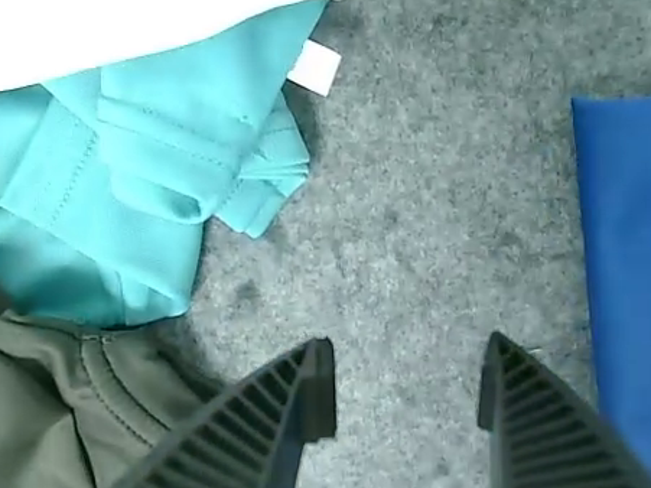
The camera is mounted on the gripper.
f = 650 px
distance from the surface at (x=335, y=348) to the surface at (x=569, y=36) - 14.0 cm
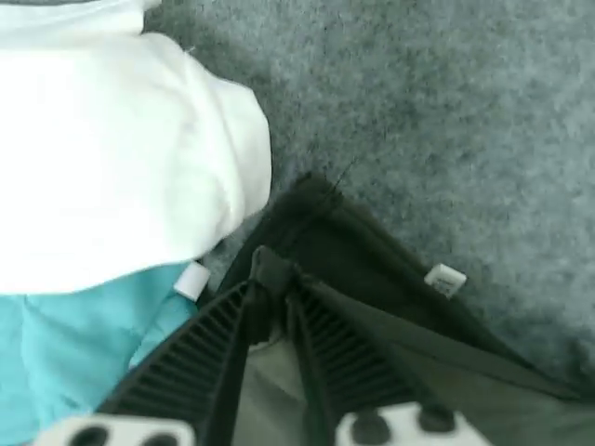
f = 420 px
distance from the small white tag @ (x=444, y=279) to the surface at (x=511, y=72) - 9.8 cm
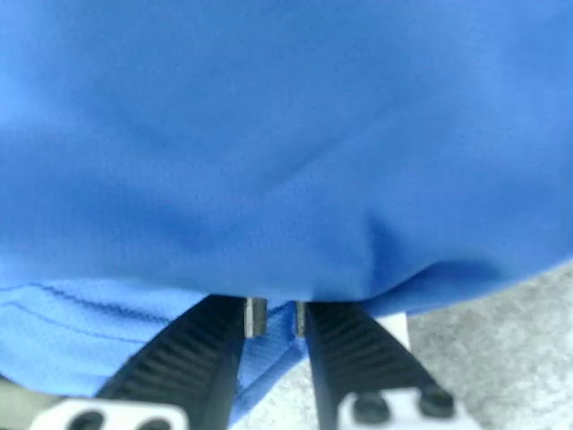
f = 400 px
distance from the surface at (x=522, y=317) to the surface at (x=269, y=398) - 9.0 cm
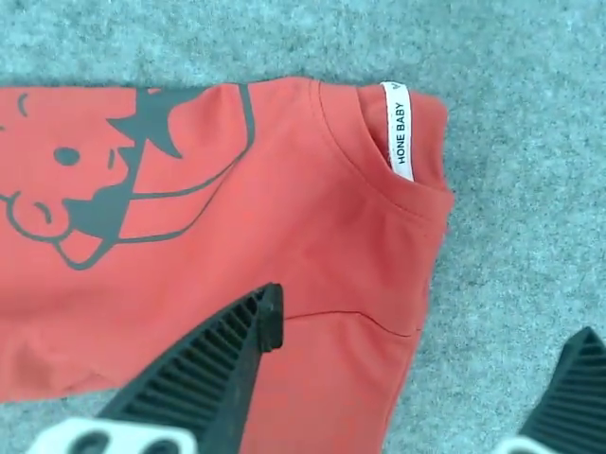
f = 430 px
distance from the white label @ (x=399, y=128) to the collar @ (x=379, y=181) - 2.4 cm
